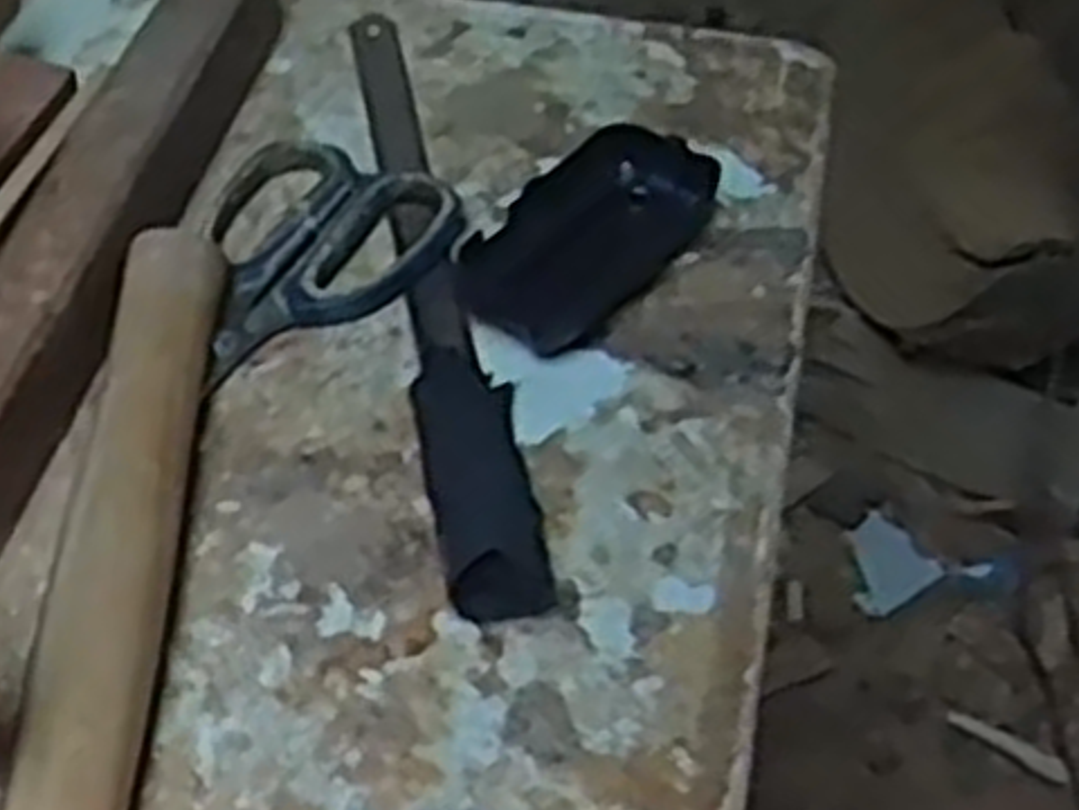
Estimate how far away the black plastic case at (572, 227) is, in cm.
61.4
